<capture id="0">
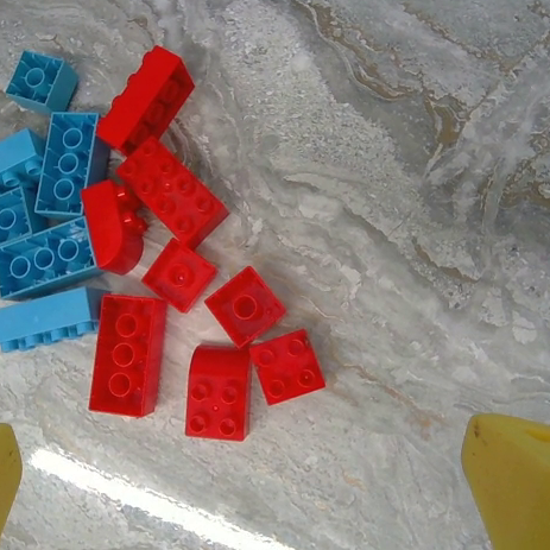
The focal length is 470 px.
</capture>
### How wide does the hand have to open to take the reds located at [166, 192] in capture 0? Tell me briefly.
Roughly 1.3 in.

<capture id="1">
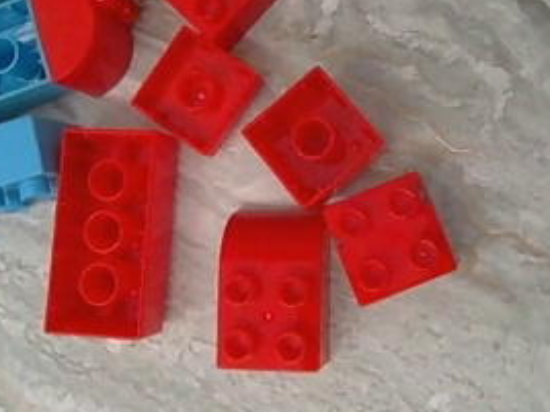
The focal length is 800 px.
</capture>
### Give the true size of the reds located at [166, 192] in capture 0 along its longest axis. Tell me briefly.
Roughly 2.6 in at its longest.

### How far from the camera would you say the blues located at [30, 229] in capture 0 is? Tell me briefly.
Roughly 10.7 in.

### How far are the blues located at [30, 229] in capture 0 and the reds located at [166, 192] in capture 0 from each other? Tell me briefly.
Close to 3.3 in.

